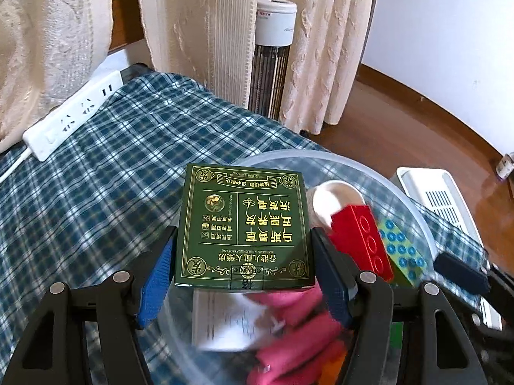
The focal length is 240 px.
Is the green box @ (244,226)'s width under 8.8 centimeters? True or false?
True.
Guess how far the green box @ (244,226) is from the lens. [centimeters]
Approx. 10.9 centimeters.
